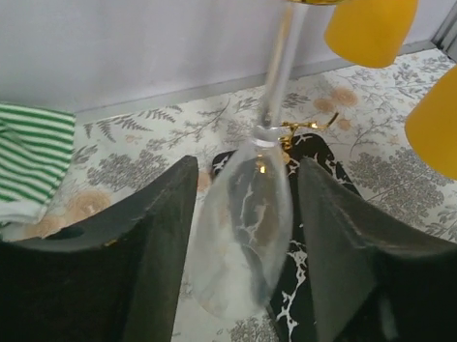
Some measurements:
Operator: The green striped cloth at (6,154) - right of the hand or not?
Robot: No.
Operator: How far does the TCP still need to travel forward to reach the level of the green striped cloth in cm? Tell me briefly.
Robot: About 12.6 cm along the axis.
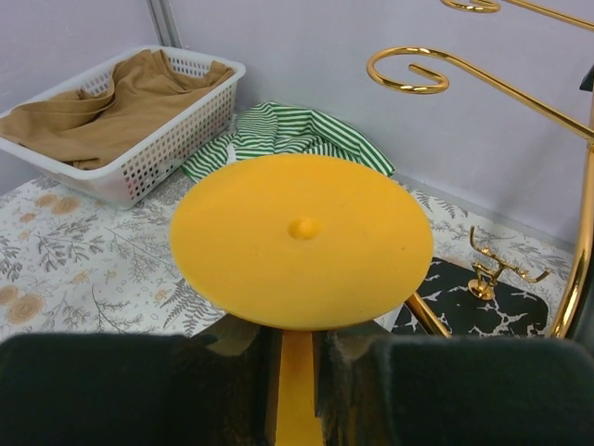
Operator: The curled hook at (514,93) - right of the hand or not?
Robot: Yes.
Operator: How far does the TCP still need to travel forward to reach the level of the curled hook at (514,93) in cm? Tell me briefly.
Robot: About 9.6 cm along the axis.
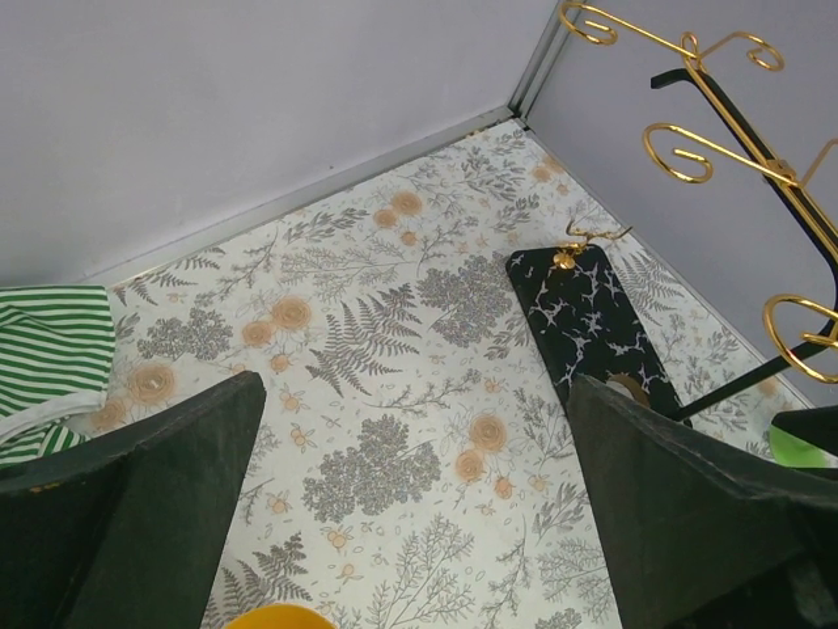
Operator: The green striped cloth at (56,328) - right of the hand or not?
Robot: No.
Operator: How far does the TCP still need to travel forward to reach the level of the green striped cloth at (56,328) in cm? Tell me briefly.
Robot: About 20.1 cm along the axis.
